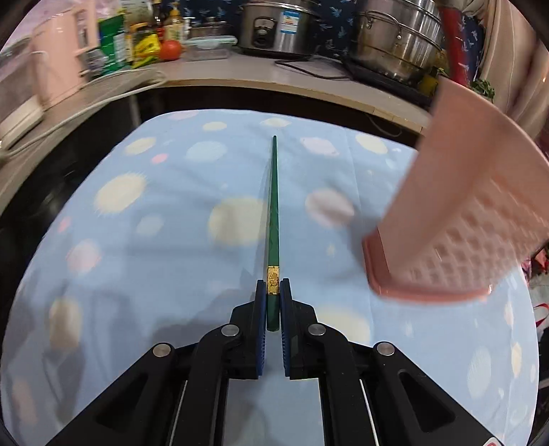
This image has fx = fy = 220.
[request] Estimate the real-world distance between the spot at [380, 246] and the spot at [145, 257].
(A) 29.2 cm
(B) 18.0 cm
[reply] B
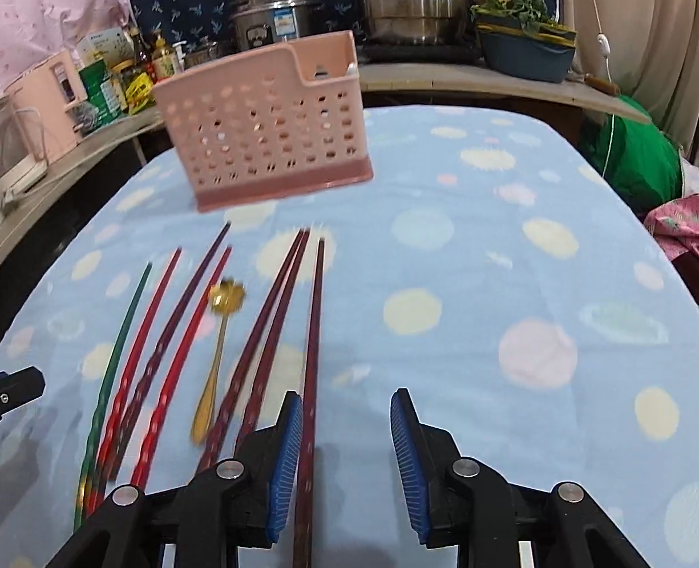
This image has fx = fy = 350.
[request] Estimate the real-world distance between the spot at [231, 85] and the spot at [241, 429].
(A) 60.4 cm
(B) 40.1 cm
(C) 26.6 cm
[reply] C
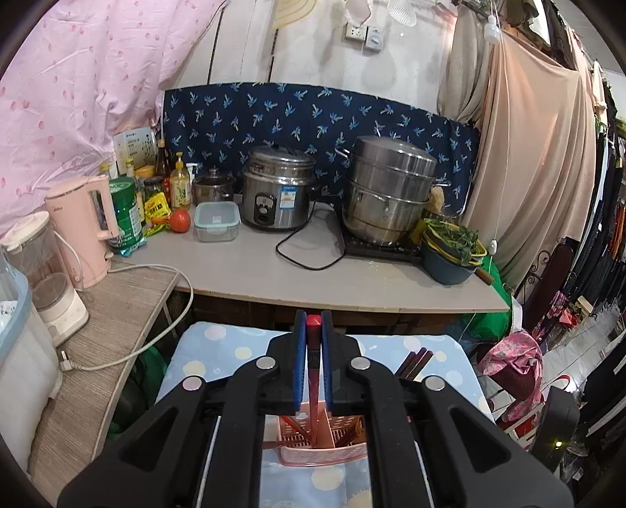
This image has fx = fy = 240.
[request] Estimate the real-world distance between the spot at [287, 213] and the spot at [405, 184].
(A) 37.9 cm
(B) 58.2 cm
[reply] A
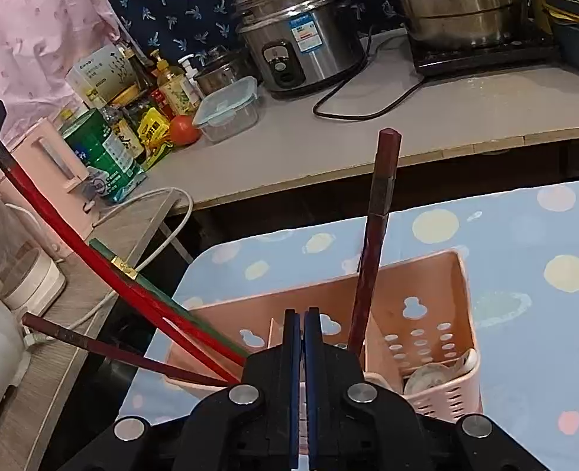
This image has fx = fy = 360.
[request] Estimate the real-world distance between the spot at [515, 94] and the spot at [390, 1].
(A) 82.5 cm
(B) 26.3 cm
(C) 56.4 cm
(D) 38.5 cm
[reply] C
